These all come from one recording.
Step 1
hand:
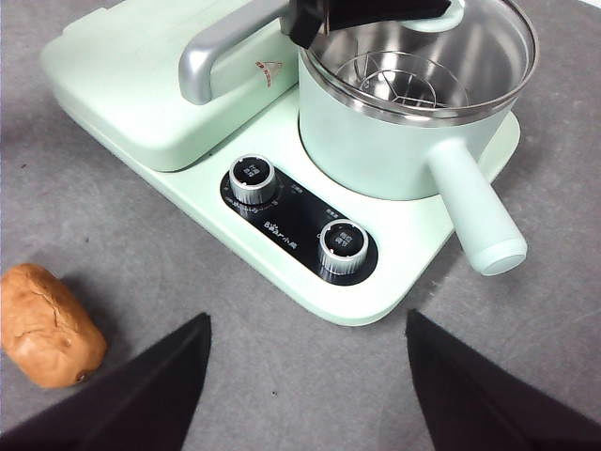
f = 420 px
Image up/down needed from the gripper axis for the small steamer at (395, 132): Up.
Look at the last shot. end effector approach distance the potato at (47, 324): 13.0 cm.
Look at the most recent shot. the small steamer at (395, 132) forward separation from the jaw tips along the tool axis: 16.2 cm.
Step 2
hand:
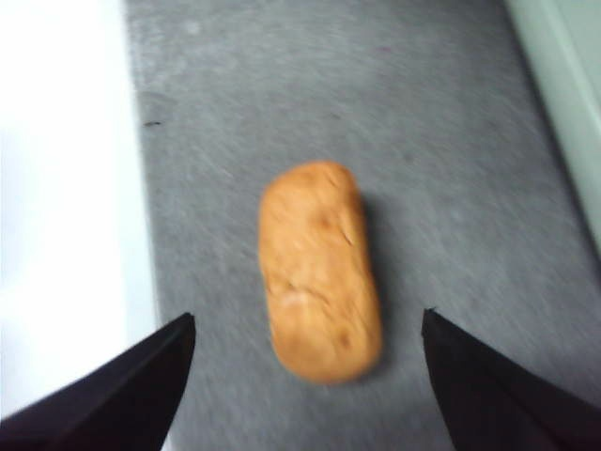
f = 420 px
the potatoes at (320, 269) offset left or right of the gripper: Right 0.4 cm.
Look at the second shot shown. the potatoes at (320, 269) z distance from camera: 16.8 cm.
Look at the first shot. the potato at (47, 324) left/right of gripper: Left.
